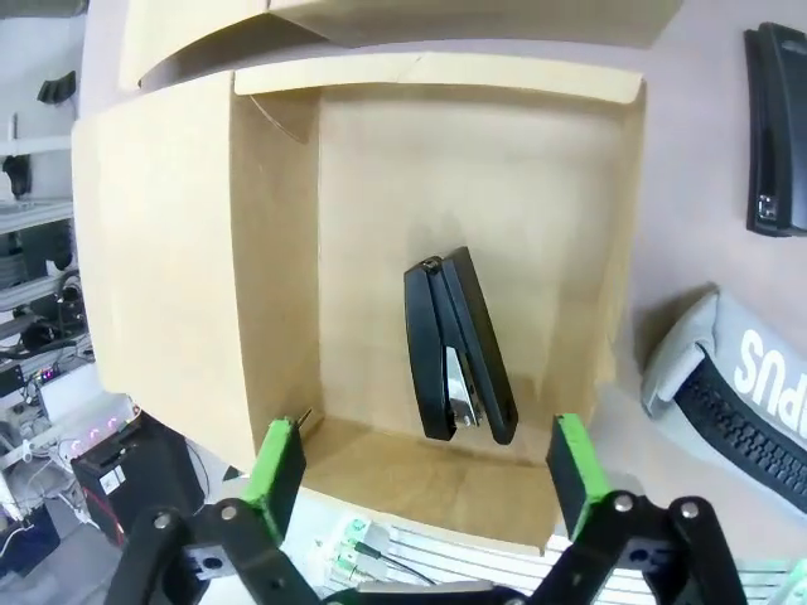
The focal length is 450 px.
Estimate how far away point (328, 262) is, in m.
0.297
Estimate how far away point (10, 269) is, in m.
1.658
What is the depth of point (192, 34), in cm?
20.6
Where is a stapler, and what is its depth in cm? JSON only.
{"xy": [457, 347], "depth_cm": 25.5}
